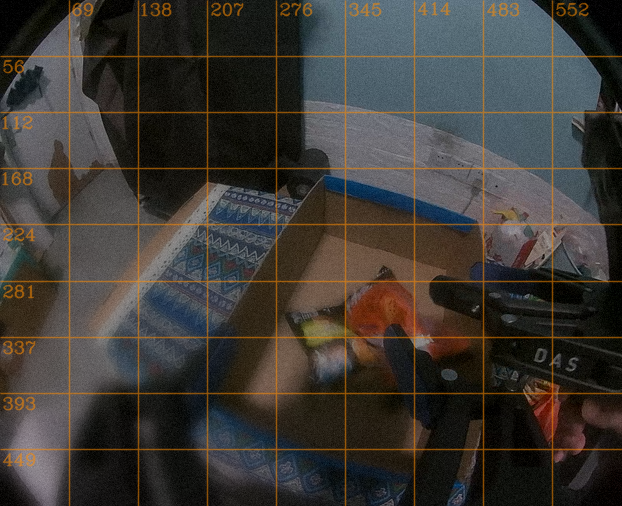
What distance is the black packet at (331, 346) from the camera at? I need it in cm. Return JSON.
{"result_cm": 23}

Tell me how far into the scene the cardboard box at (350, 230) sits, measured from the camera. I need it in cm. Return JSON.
{"result_cm": 37}

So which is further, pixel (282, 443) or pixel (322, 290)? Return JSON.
{"result": "pixel (322, 290)"}

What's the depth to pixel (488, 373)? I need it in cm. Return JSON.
{"result_cm": 14}

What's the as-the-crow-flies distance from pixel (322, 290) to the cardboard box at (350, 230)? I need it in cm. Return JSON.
{"result_cm": 11}

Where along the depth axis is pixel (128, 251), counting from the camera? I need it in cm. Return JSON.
{"result_cm": 87}

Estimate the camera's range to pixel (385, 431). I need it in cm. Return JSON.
{"result_cm": 21}

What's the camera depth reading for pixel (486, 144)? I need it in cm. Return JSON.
{"result_cm": 59}

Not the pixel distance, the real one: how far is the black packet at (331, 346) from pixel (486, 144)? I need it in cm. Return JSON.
{"result_cm": 86}

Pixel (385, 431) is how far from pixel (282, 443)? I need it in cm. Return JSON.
{"result_cm": 15}

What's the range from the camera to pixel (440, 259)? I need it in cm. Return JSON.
{"result_cm": 33}

